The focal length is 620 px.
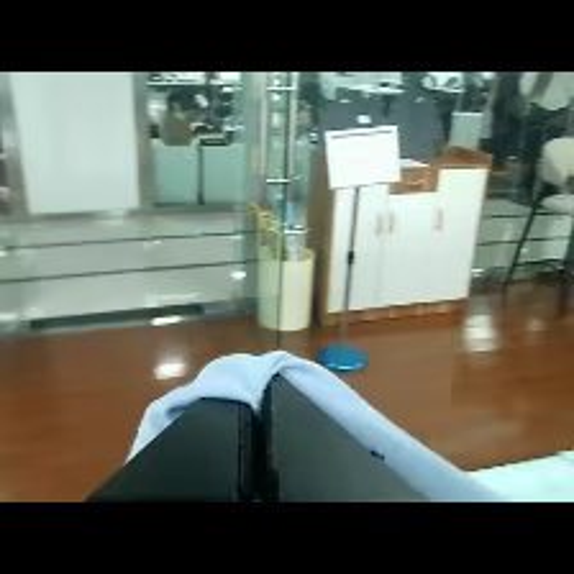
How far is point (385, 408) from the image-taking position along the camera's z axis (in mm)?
2106
